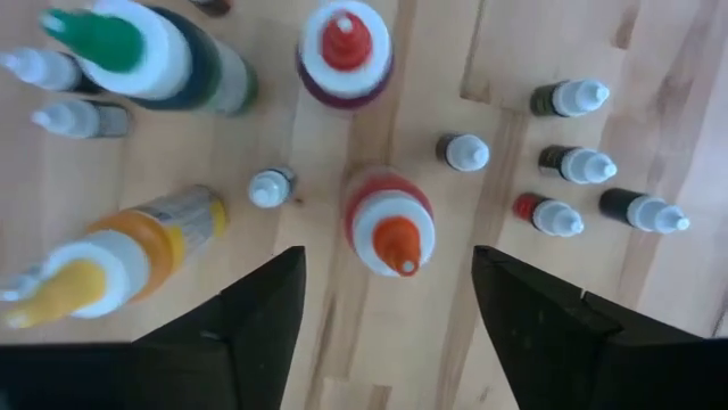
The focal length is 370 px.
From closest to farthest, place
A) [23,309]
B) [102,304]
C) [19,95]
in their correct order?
[23,309] < [102,304] < [19,95]

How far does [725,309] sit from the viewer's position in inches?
9.25

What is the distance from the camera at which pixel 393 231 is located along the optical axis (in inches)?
4.42

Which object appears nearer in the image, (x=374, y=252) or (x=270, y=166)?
(x=374, y=252)

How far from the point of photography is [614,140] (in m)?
0.213

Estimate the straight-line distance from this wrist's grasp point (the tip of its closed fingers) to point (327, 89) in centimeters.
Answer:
5.9

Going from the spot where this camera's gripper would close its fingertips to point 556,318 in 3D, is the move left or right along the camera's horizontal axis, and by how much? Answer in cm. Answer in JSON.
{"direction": "right", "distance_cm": 2.8}

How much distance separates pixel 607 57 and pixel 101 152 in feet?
0.942

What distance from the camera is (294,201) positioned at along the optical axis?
213mm

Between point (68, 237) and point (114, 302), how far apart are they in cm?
12.5

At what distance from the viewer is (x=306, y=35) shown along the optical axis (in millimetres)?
109

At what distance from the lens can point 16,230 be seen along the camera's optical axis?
209 mm

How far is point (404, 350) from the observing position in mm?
230

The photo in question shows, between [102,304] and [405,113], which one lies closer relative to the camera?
[102,304]

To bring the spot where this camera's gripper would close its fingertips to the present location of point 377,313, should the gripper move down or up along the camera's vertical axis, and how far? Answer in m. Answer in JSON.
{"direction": "down", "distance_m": 0.049}

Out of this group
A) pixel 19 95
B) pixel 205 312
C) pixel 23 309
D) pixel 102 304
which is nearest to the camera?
pixel 205 312

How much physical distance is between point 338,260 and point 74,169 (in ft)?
0.514

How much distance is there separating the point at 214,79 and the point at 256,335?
106mm

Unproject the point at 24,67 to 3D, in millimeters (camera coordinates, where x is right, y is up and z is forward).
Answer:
(-142, 57, 155)

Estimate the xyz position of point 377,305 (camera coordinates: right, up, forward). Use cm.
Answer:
(1.0, -6.2, 22.5)

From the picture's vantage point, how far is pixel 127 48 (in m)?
0.104

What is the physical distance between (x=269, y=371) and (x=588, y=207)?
0.703 ft

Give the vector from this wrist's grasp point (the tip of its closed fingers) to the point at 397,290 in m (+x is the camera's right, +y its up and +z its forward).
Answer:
(0.011, -0.034, 0.115)

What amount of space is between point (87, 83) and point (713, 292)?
15.08 inches

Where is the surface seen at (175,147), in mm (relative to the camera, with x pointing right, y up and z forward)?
(-103, 31, 205)

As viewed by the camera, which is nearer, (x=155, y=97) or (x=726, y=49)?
(x=155, y=97)

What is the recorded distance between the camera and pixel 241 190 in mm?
211
